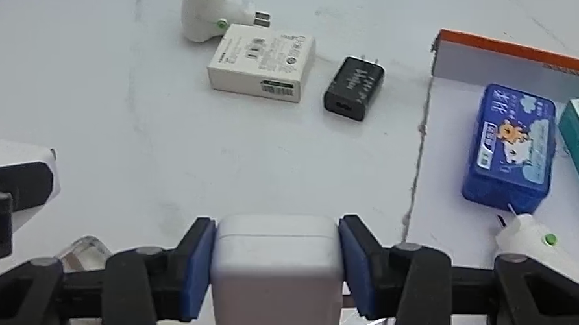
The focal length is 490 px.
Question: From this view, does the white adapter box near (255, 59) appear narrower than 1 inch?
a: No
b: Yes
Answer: a

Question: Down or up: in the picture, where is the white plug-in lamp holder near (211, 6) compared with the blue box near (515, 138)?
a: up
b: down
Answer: a

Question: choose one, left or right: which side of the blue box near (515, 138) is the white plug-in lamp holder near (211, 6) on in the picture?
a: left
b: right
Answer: a

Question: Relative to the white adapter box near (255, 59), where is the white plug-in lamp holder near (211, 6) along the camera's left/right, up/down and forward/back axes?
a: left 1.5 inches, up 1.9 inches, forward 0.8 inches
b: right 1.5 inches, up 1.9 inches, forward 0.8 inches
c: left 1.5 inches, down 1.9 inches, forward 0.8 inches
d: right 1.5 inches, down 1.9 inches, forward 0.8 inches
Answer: a

